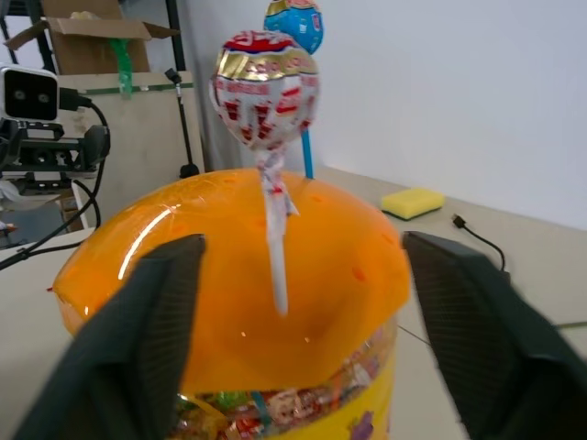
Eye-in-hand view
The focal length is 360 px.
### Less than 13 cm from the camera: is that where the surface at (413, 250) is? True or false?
True

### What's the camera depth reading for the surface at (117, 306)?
6.5 cm

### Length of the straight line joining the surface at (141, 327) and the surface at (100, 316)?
0.9 cm

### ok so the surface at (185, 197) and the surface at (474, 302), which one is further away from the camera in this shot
The surface at (185, 197)

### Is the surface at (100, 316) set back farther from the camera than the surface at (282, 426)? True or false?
False

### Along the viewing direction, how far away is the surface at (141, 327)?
6.1 cm

